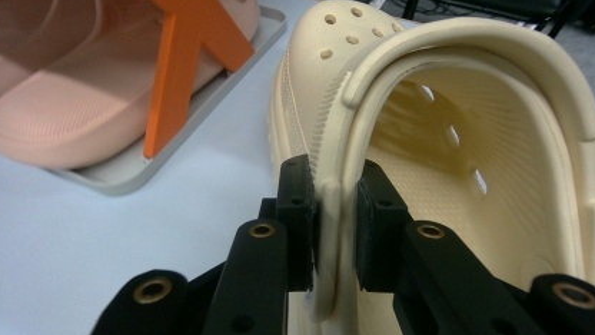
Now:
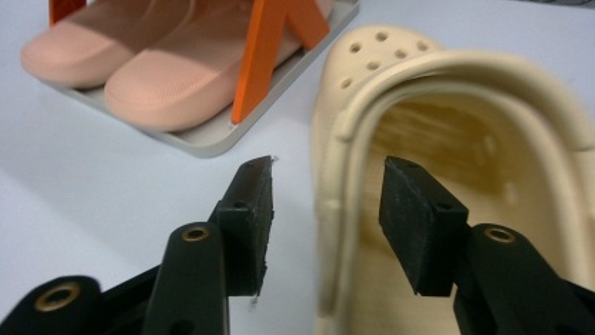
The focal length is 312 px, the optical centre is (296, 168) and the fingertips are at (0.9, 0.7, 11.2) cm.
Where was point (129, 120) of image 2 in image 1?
[16, 159]
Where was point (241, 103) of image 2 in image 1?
[154, 134]
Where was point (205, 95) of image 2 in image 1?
[111, 127]
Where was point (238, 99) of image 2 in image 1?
[149, 133]
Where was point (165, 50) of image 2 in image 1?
[62, 75]
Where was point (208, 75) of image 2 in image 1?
[115, 105]
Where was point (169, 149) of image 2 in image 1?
[71, 189]
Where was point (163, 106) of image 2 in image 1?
[59, 141]
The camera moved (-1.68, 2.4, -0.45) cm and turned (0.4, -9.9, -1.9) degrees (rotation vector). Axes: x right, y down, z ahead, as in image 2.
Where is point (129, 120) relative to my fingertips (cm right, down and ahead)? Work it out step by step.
Match in image 1: (16, 159)
Lens distortion: small
Corrected for the turn = (16, 159) rotated by (-0.4, 9.9, 1.9) degrees = (101, 155)
Shift in y = 155 - 120 = 35 px
Pixels from centre = 155 - 168 = -13 px
Depth = (focal length · move down - pixels from centre · move ahead) / shift = (312 · 2.4 - (-13) · (-0.45)) / 35 = (748.8 - 5.85) / 35 = 742.95 / 35 = 21.2 cm
Right of the camera ≈ -11.5 cm
Down from the camera ≈ -3.3 cm
Offset = (right, down, depth) - fingertips = (-11.5, -3.3, 21.2) - (0.9, 0.7, 11.2) = (-12.4, -4.0, 10.0) cm
Between the fingers? no
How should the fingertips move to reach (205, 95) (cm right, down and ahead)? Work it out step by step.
Match in image 1: (111, 127)
Lens distortion: small
Corrected for the turn = (111, 127) rotated by (-0.4, 9.9, 1.9) degrees = (179, 128)
Shift in y = 128 - 95 = 33 px
Pixels from centre = 128 - 168 = -40 px
Depth = (focal length · move down - pixels from centre · move ahead) / shift = (312 · 2.4 - (-40) · (-0.45)) / 33 = (748.8 - 18) / 33 = 730.8 / 33 = 22.1 cm
Right of the camera = (x - centre x) · depth / focal length = (205 - 296) · 22.1 / 312 = -6.4 cm
Down from the camera = (y - centre y) · depth / focal length = (95 - 168) · 22.1 / 312 = -5.2 cm
Offset = (right, down, depth) - fingertips = (-6.4, -5.2, 22.1) - (0.9, 0.7, 11.2) = (-7.3, -5.9, 10.9) cm
Between the fingers? no
